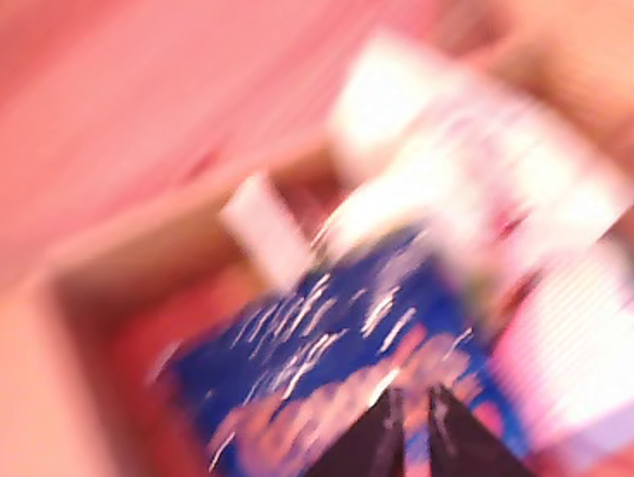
Please tell me the depth of pixel column 484, row 182 as seen from the camera. Measure in m. Number only.

0.261

Need depth of the point at column 489, row 187 from the camera. Measure in m. Number only.

0.262

Find the distance between the point at column 327, row 362 and the camera. Measure in m. Number only.

0.272

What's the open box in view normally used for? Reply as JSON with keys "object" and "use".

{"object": "open box", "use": "holding and storing items"}

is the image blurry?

yes, heavily blurred

Along the viewing direction, how far away is pixel column 562, row 165 in m? Number only.

0.279

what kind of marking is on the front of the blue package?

large light-colored lettering

